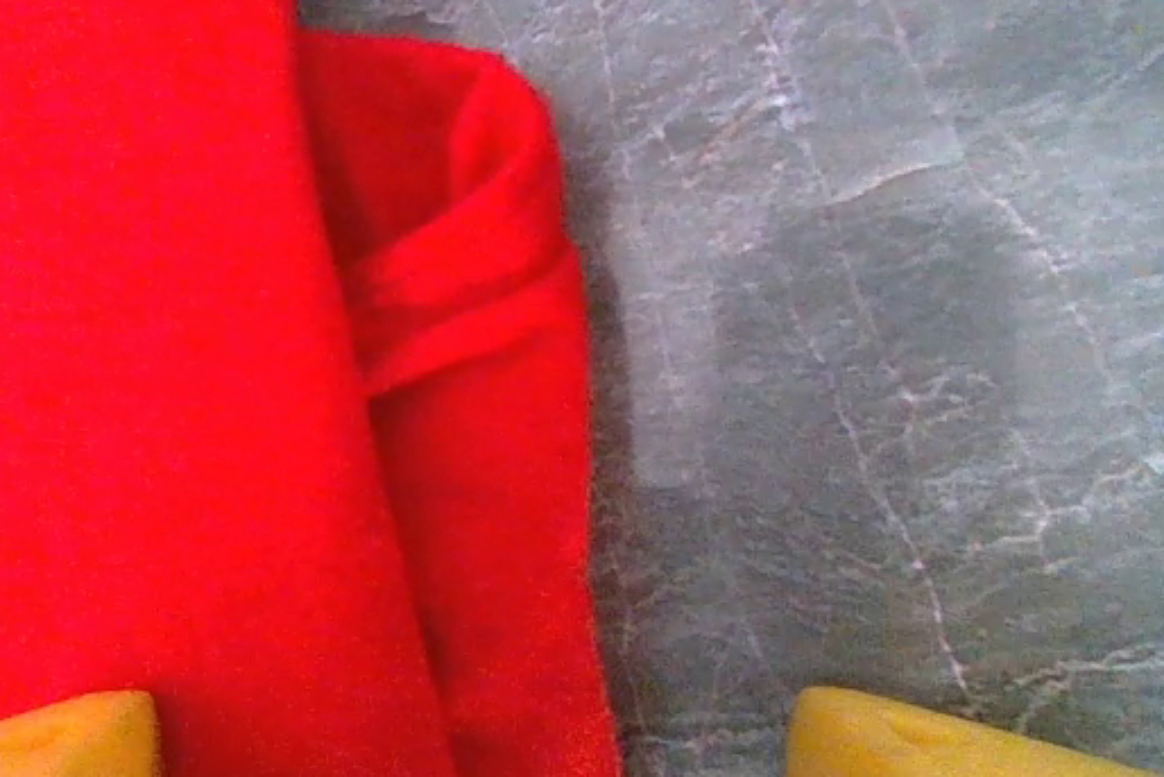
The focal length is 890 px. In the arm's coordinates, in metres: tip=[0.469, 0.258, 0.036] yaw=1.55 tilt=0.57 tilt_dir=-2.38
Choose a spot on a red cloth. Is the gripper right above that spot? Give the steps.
Red cloth: pixel (159, 347)
Going straight down, the gripper lands at: (482, 721)
Error right in the image ≈ -0.036 m
Error up in the image ≈ 0.041 m
Image right, in the arm's axes = (cos(yaw), sin(yaw)) = (cos(1.55), sin(1.55)) = (0.021, 1.000)
Image up, in the arm's axes = (-sin(yaw), cos(yaw)) = (-1.000, 0.021)
Move = error right × image right + error up × image up = -0.036 × (0.021, 1.000) + 0.041 × (-1.000, 0.021) = (-0.042, -0.035) m
New position = tip + move = (0.469, 0.258) + (-0.042, -0.035) = (0.427, 0.223) m
Distance to move = √((-0.042)² + (-0.035)²) = 0.055 m
Lined up (within 0.02 m)? 0.055 ≥ 0.02, so no
